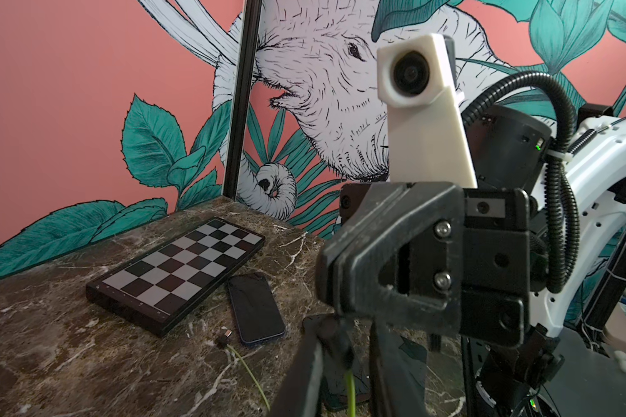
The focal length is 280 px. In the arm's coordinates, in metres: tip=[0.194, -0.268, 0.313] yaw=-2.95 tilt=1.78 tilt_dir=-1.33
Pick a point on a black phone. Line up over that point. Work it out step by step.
Black phone: pixel (259, 320)
Spot straight below the gripper: (345, 333)
Error right in the picture: about -0.085 m
Error up in the picture: about 0.314 m
Picture right, in the arm's axes = (cos(yaw), sin(yaw)) = (cos(-2.95), sin(-2.95)) = (-0.982, -0.190)
Picture up, in the arm's axes = (-sin(yaw), cos(yaw)) = (0.190, -0.982)
Move = error right * picture right + error up * picture up = -0.085 * (-0.982, -0.190) + 0.314 * (0.190, -0.982) = (0.143, -0.292) m
Goal = tip + move = (0.194, -0.268) + (0.143, -0.292) = (0.337, -0.560) m
Length of the move = sqrt(0.143^2 + (-0.292)^2) = 0.325 m
Lined up already (within 0.02 m)? 0.325 >= 0.02, so no
